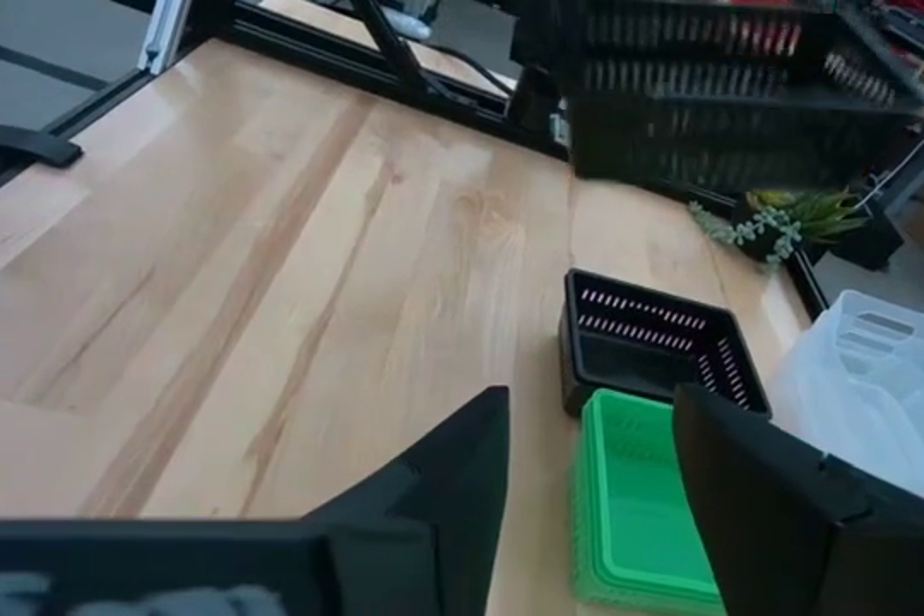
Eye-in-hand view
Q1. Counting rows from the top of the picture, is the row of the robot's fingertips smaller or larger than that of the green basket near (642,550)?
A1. The row number is smaller for the robot's fingertips.

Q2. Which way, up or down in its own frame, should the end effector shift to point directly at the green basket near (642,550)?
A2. It's down in the gripper's frame.

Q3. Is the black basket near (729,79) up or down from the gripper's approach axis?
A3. Go up.

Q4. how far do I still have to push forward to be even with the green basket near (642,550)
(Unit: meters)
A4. 0.178 m or so.

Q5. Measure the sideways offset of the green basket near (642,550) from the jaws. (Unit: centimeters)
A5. That's 5.6 cm right.

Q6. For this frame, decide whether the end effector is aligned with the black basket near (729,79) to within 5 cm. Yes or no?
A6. no

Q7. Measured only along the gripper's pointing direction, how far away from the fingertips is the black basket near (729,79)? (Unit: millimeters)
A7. Approx. 229 mm.

